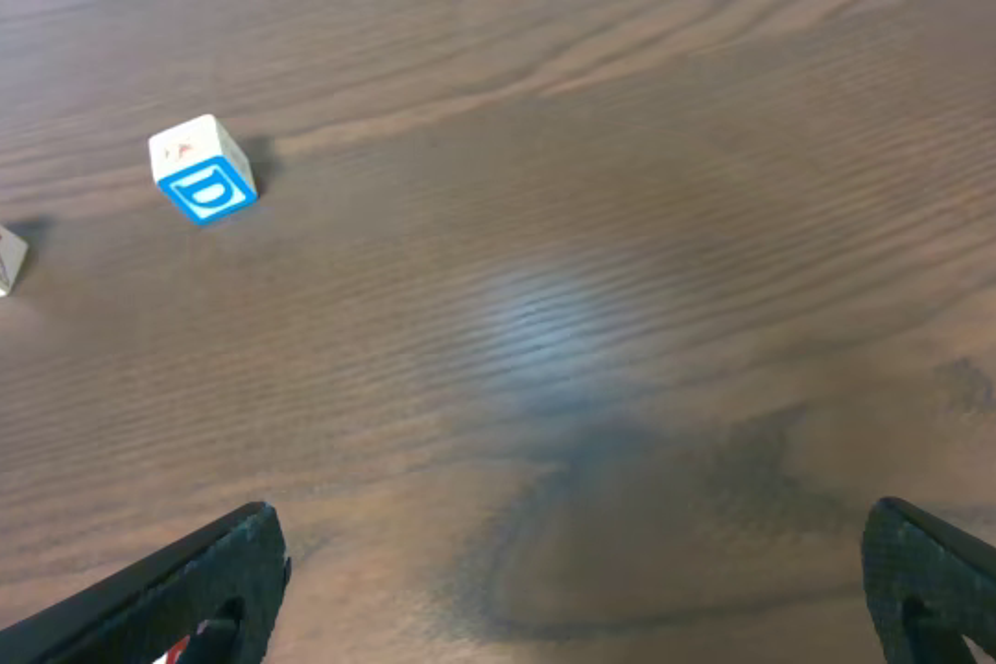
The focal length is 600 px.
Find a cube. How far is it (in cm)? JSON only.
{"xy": [203, 176], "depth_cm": 25.4}
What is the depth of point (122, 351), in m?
0.241
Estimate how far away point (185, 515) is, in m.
0.202
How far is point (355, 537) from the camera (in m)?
0.191
